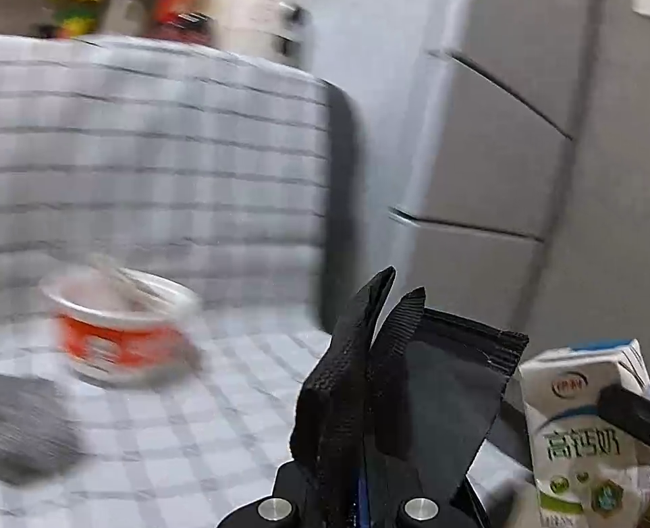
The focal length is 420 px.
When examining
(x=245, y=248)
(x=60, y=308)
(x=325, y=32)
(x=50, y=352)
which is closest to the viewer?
(x=60, y=308)

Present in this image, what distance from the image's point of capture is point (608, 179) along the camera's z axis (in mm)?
852

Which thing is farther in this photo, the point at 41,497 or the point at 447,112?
the point at 447,112

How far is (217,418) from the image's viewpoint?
1.057 ft

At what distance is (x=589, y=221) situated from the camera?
2.945ft

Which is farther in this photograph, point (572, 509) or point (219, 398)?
point (219, 398)

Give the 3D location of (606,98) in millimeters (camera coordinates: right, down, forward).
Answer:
(705, -458, 832)

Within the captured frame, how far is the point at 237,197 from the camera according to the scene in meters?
0.482

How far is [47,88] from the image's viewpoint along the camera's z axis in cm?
33.0

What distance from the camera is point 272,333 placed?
20.53 inches

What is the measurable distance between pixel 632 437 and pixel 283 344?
40.2 centimetres

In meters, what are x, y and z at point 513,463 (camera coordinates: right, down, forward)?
(0.167, 0.173, 0.310)

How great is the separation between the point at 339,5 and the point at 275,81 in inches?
16.00

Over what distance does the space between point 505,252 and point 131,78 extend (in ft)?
2.446

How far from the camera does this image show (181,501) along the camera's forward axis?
224 mm

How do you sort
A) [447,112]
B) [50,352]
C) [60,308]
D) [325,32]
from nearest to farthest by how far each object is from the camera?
[60,308] < [50,352] < [447,112] < [325,32]

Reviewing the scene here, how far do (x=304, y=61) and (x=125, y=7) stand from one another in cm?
38.6

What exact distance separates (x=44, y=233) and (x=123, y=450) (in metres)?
0.241

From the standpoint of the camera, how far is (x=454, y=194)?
2.137 feet

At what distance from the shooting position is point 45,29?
0.595m

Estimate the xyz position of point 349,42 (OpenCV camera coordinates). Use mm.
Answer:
(42, -436, 734)

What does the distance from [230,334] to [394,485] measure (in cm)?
43.6
